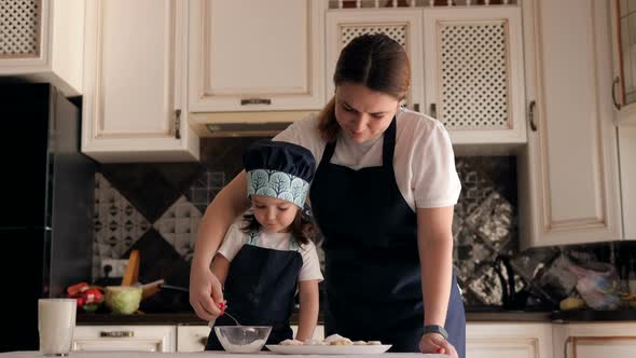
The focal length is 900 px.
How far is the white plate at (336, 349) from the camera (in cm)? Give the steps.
Opposite edges: (267, 348), (389, 348)
Physical size ~ 19.8 cm
Size in the image = 389 - 267 = 122 px
Distance from the camera = focal length * physical size / size in the image = 900 * 19.8 / 122 = 146.1 cm
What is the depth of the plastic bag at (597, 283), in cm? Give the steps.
Opposite edges: (569, 263), (617, 306)
Physical size ~ 24.3 cm
Size in the image = sqrt((617 - 569)**2 + (306 - 263)**2) = 64 px
Distance from the camera = focal length * physical size / size in the image = 900 * 24.3 / 64 = 341.7 cm
